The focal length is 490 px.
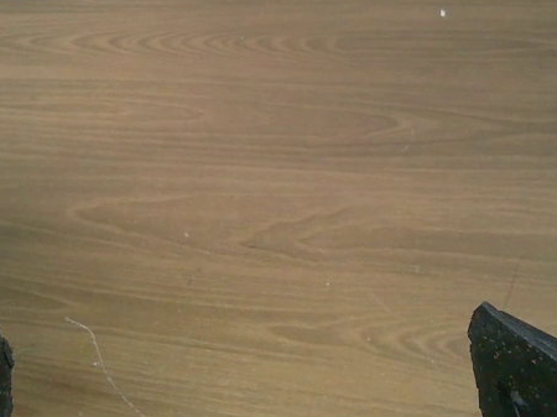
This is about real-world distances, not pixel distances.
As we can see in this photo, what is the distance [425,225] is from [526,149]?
0.308 ft

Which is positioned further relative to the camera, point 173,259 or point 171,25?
point 171,25

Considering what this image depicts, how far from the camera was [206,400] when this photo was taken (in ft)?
1.028

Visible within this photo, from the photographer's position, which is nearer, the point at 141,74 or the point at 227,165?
the point at 227,165

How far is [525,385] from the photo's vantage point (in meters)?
0.082

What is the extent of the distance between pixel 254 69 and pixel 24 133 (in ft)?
0.679

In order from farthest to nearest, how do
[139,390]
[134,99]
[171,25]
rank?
[171,25], [134,99], [139,390]

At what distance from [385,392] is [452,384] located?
40 mm

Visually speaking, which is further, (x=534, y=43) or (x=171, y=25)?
(x=171, y=25)

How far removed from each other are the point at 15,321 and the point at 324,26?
1.111 feet

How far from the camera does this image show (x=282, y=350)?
0.321 metres

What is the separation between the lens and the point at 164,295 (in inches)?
13.36

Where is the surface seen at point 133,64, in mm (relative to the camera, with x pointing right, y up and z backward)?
(-129, 128, -415)

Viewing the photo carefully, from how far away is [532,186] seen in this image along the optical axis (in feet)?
1.133

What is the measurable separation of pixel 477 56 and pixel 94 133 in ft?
1.035

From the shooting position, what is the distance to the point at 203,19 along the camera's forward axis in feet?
1.398

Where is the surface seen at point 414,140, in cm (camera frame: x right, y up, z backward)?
(9.9, 5.1, -36.5)

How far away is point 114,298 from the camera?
0.341m

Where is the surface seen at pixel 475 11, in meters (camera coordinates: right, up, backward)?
(0.162, 0.162, -0.401)

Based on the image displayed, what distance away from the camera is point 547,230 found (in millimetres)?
334

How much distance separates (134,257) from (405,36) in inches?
10.99

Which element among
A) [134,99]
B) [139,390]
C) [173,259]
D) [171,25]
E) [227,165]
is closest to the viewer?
[139,390]

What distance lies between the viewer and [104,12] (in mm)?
440
